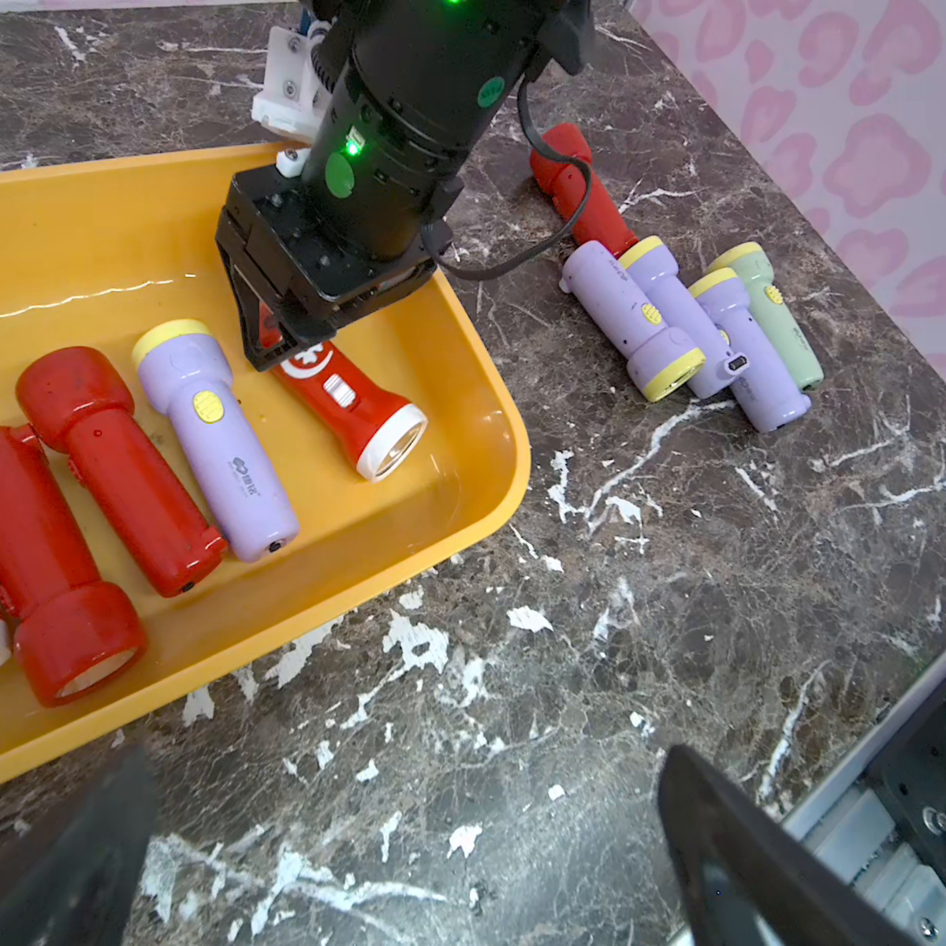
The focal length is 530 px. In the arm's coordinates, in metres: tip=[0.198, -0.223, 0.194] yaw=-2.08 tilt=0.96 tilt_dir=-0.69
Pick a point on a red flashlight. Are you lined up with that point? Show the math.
Red flashlight: pixel (360, 403)
Where the gripper would land if it went straight down: (308, 761)
Gap right in the image ≈ 0.011 m
Gap up in the image ≈ 0.163 m
Image right, in the arm's axes = (cos(yaw), sin(yaw)) = (cos(-2.08), sin(-2.08)) = (-0.487, -0.873)
Image up, in the arm's axes = (-sin(yaw), cos(yaw)) = (0.873, -0.487)
Move = gap right × image right + gap up × image up = 0.011 × (-0.487, -0.873) + 0.163 × (0.873, -0.487) = (0.137, -0.089) m
Target = tip + move = (0.198, -0.223) + (0.137, -0.089) = (0.335, -0.312) m
Length of the move = √(0.137² + (-0.089)²) = 0.163 m
Lined up (within 0.02 m)? 0.163 ≥ 0.02, so no
